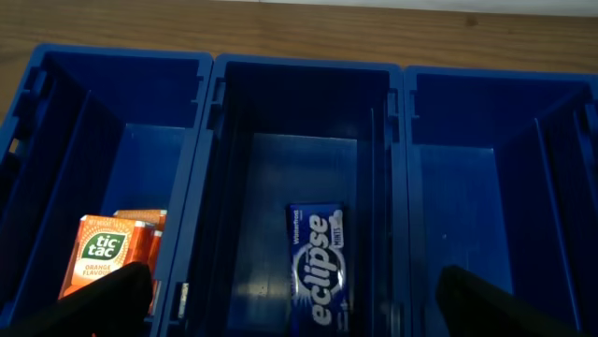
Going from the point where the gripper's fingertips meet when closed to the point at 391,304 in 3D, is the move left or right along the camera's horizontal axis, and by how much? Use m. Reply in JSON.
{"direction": "right", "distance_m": 0.038}

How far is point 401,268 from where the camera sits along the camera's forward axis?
0.414 feet

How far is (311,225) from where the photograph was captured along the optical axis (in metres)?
0.188

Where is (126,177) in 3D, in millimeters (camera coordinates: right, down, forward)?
(-123, 4, 220)

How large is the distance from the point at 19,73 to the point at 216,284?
26.2 centimetres

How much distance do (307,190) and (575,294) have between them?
15.3cm

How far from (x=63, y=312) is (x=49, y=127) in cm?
14.6

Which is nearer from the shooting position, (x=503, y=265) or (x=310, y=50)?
(x=503, y=265)

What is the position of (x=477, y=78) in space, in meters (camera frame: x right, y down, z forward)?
(0.093, -0.048, 0.157)

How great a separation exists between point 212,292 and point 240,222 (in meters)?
0.054

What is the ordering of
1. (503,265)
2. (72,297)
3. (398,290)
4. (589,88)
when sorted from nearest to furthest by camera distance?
(72,297) < (398,290) < (589,88) < (503,265)

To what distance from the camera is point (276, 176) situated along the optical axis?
0.220 meters

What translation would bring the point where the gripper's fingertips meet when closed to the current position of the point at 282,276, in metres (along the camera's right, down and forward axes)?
(-0.010, 0.038, 0.099)

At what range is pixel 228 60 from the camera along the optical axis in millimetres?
161

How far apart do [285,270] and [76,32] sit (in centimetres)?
28.3

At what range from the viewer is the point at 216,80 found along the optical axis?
157 mm

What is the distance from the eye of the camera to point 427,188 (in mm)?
216

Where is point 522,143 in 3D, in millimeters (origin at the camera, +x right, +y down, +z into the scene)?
(144, -18, 194)

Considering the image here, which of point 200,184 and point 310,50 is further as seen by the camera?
point 310,50

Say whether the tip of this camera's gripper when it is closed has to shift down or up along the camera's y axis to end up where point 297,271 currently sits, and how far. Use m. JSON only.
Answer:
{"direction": "down", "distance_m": 0.027}

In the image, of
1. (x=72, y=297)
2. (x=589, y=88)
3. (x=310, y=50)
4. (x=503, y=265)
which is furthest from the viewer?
(x=310, y=50)

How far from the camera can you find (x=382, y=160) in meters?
0.159

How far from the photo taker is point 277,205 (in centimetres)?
21.4

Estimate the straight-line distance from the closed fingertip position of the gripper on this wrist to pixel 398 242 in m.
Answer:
0.052

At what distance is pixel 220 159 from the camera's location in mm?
162

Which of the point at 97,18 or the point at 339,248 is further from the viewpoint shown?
the point at 97,18

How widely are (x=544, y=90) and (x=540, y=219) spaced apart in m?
0.073
